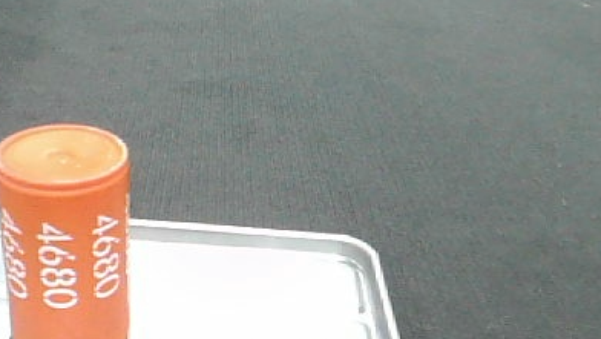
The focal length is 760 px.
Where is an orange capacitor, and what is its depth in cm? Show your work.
Position in the image: (62, 247)
Edge pixels: (2, 248), (128, 248)
Apparent span = 128 − 2 = 126 px
Real span ≈ 4.4 cm
Distance from the camera = focal length × real span ÷ apparent span = 760 × 4.4 ÷ 126 = 26.5 cm
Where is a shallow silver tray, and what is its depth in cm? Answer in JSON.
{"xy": [253, 279], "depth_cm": 34.0}
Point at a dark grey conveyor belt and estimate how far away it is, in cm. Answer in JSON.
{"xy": [376, 78], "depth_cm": 57.1}
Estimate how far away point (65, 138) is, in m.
0.274
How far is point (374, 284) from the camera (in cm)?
33.4
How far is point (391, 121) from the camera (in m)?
0.507
